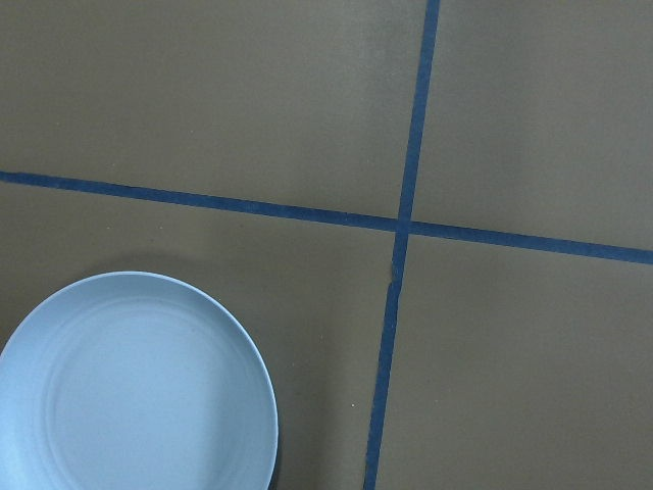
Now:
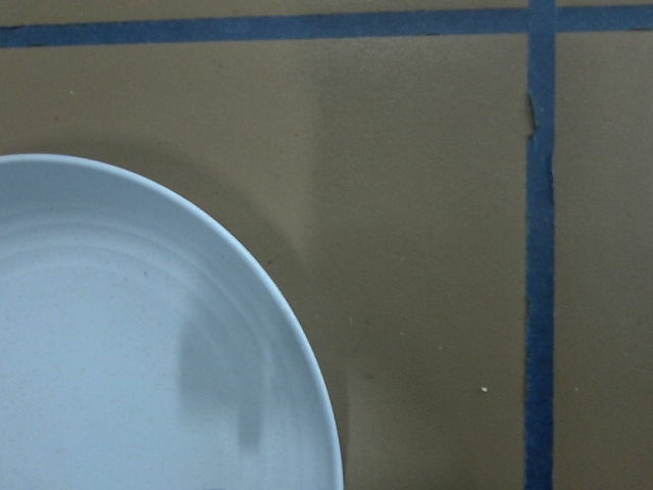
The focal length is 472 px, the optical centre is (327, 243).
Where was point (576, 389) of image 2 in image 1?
[396, 410]
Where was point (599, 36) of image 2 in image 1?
[429, 238]
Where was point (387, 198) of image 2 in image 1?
[317, 305]
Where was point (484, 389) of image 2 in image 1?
[352, 405]
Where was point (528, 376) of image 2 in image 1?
[374, 401]
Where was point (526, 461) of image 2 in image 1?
[369, 442]
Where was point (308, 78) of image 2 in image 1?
[285, 239]
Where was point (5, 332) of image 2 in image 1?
[116, 351]
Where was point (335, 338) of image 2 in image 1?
[284, 372]
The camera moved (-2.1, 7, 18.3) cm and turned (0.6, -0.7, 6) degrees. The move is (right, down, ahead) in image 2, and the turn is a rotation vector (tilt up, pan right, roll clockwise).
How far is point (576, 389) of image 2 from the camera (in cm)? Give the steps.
Match in image 1: (396, 410)
Lens distortion: small
With the camera's turn undone = (396, 410) rotated by (-0.6, 0.7, -6) degrees = (420, 407)
Shift in x = 420 - 576 = -156 px
Pixels from centre = 420 - 327 = 93 px
Depth = (focal length · move right - pixels from centre · move ahead) / shift = (472 · (-2.1) - 93 · 18.3) / (-156) = (-991.2 - 1701.9) / (-156) = -2693.1 / (-156) = 17.3 cm
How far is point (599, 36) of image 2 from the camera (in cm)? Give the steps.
Match in image 1: (429, 238)
Lens distortion: small
With the camera's turn undone = (429, 238) rotated by (-0.6, 0.7, -6) degrees = (434, 232)
Shift in y = 232 - 36 = 196 px
Pixels from centre = 232 - 243 = -11 px
Depth = (focal length · move down - pixels from centre · move ahead) / shift = (472 · 7 - (-11) · 18.3) / 196 = (3304 - (-201.3)) / 196 = 3505.3 / 196 = 17.9 cm
